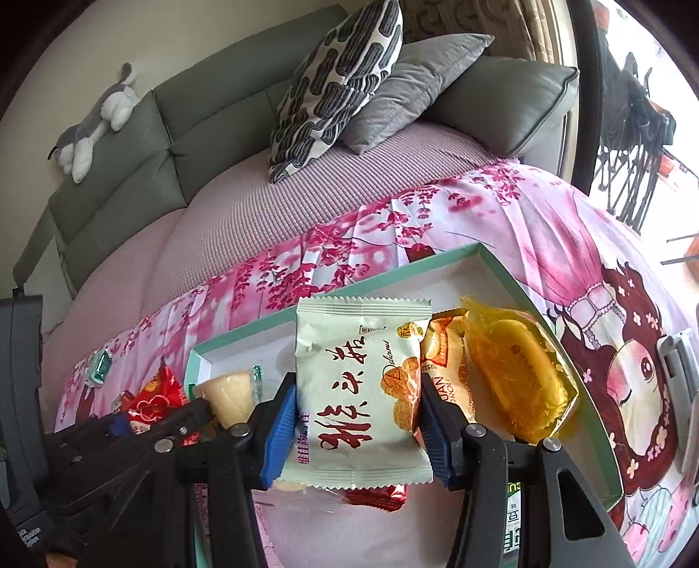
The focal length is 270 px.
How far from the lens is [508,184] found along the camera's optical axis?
0.951 feet

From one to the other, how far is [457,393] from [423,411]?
4.6 centimetres

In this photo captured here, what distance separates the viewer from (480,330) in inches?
6.11

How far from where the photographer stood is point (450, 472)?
0.066m

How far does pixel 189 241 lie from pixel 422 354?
0.483 metres

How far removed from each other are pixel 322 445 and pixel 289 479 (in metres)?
0.023

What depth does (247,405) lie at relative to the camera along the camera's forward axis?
13.3cm

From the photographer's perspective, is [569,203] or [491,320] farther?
[569,203]

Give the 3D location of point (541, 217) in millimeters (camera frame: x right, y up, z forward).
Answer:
(213, 103, 241)

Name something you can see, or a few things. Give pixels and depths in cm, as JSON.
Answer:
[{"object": "cream-white snack packet", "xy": [358, 393], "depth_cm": 10.4}, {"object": "orange-yellow wrapped cake", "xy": [520, 375], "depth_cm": 12.8}]

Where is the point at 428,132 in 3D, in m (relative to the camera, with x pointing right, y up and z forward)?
(0.143, 0.339, 0.424)

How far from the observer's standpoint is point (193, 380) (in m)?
0.216

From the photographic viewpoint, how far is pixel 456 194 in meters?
0.296

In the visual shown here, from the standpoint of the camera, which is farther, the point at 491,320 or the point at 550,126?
the point at 550,126

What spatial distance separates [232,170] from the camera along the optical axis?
0.656m

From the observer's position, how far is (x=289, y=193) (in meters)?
0.400

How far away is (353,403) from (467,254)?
172mm

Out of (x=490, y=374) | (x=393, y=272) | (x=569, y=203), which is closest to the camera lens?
(x=490, y=374)
